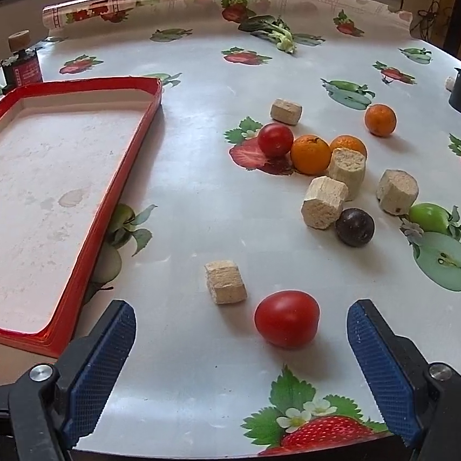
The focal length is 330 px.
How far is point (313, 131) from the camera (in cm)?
33.0
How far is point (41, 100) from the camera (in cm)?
34.5
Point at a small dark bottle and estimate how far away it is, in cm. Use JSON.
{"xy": [21, 69], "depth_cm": 35.9}
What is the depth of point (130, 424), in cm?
13.5
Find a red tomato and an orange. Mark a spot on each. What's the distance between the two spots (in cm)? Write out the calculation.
Red tomato: pixel (288, 315), depth: about 16.0 cm
Orange: pixel (309, 154), depth: about 26.4 cm
Difference in the image plane: about 10.5 cm
Depth difference = 26.4 - 16.0 = 10.4 cm
Total distance = sqrt(difference in the image plane^2 + depth difference^2) = sqrt(10.5^2 + 10.4^2) = 14.8 cm
